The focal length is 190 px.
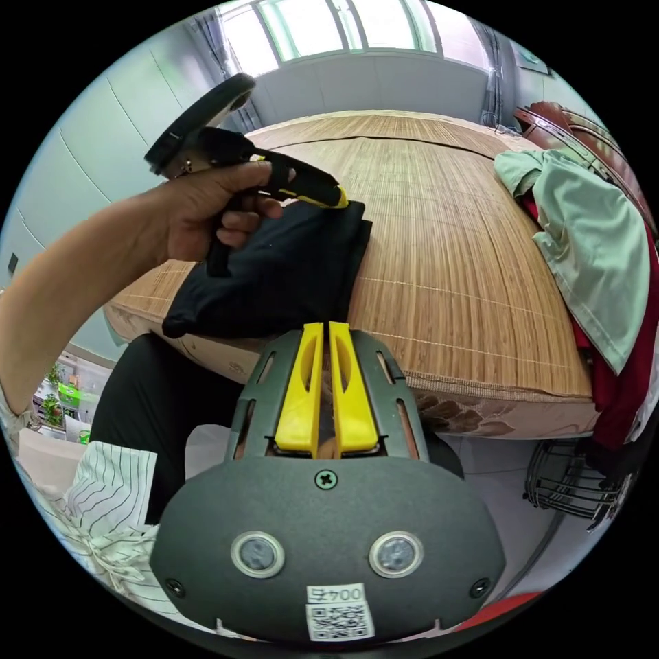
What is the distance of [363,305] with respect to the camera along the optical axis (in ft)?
0.942

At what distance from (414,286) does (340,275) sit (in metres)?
0.118

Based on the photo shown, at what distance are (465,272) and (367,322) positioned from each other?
0.675ft

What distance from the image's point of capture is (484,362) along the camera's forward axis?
219mm

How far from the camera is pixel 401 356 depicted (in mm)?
249

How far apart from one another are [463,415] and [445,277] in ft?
0.745

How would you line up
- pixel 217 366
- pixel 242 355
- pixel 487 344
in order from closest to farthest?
1. pixel 487 344
2. pixel 242 355
3. pixel 217 366

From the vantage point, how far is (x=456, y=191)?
367 millimetres

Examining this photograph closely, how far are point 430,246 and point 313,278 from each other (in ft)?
0.753

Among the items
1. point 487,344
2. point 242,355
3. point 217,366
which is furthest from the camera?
point 217,366

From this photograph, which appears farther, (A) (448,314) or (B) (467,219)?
(B) (467,219)

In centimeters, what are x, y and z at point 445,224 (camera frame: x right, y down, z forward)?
(25.3, -23.6, 32.5)

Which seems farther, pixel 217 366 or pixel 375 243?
pixel 217 366

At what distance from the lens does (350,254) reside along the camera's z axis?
29.6 cm

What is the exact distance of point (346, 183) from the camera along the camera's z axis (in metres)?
0.440

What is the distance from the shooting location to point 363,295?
0.960ft

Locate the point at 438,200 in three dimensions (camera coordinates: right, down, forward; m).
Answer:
(0.274, -0.333, 0.359)

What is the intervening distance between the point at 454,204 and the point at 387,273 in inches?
12.27

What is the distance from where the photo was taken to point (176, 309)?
297mm

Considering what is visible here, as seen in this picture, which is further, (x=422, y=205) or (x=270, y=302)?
(x=422, y=205)

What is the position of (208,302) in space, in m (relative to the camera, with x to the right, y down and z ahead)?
(-0.192, -0.054, 0.273)

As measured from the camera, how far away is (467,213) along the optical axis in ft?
1.085
